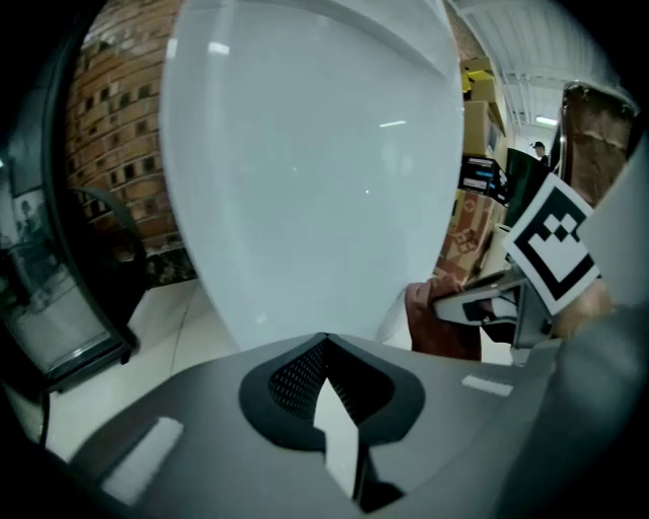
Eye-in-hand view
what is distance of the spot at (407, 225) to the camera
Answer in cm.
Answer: It's about 15.1 centimetres away.
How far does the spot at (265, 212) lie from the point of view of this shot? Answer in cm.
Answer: The spot at (265, 212) sits about 8.7 centimetres away.
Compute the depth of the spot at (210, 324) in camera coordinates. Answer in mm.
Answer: Looks like 293 millimetres.
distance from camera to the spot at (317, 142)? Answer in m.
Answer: Roughly 0.078 metres.
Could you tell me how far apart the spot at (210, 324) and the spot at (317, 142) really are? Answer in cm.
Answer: Roughly 40.2 centimetres.
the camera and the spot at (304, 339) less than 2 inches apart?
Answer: Nope
